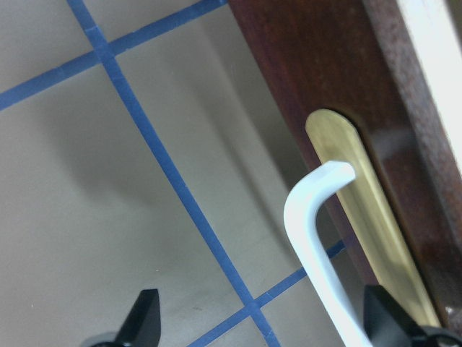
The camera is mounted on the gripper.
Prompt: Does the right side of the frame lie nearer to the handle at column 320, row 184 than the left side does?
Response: yes

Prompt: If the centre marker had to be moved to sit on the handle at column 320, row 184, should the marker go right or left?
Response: right

